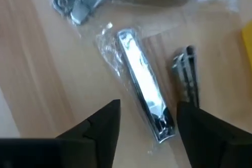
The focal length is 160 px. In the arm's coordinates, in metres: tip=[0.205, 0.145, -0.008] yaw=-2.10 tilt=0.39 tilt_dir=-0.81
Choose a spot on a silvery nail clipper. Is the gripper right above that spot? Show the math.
Silvery nail clipper: at (142, 81)
Going straight down, the gripper lands at: (148, 105)
Gap right in the picture ≈ -0.004 m
Gap up in the picture ≈ 0.015 m
Picture right, in the arm's axes = (cos(yaw), sin(yaw)) = (cos(-2.10), sin(-2.10)) = (-0.505, -0.863)
Picture up, in the arm's axes = (-sin(yaw), cos(yaw)) = (0.863, -0.505)
Move = gap right × picture right + gap up × picture up = -0.004 × (-0.505, -0.863) + 0.015 × (0.863, -0.505) = (0.015, -0.004) m
Target = tip + move = (0.205, 0.145) + (0.015, -0.004) = (0.220, 0.141) m
Length of the move = √(0.015² + (-0.004)²) = 0.016 m
Lined up (within 0.02 m)? 0.016 < 0.02, so yes
